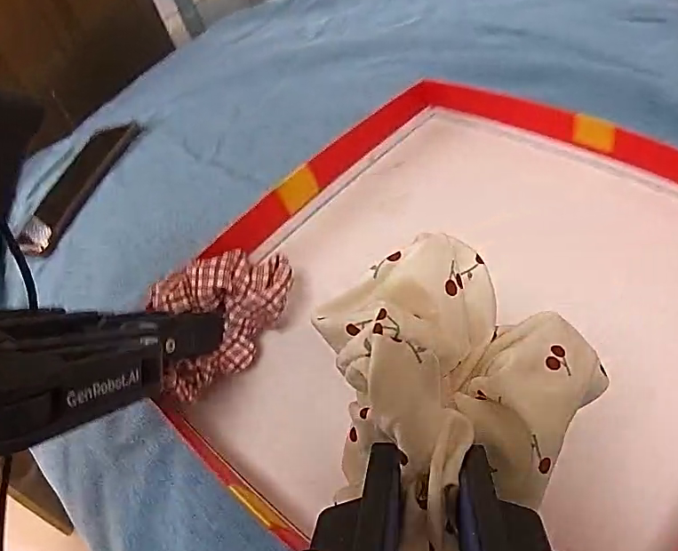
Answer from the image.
### How far is pixel (463,398) from pixel (266,10), in mm? Reply in plain English.
roughly 634 millimetres

### What's the camera depth reading for pixel (91,163), in mm? Reply in plain English.
467 millimetres, roughly.

### How far away from the viewer does pixel (463,398) sit, in mm? Reply in plain English.
The camera is 117 millimetres from pixel (463,398).

### Is pixel (436,475) more than 80 millimetres from where the picture was taken? True or false?
true

### How far away from the viewer does pixel (266,10) sit, in mm? Reply in plain English.
Roughly 624 millimetres from the viewpoint.

### I'm trying to tell which is farther from the camera, pixel (631,231) or pixel (643,355). Reply in plain English.
Pixel (631,231), I'd say.

### Tell me the distance from the viewpoint to pixel (195,236). [mm] Reply in plain English.
Looks like 349 millimetres.

### How far apart are pixel (643,355) and pixel (631,231) in real space, point to point, in mm? Reply in plain English.
Roughly 74 millimetres.

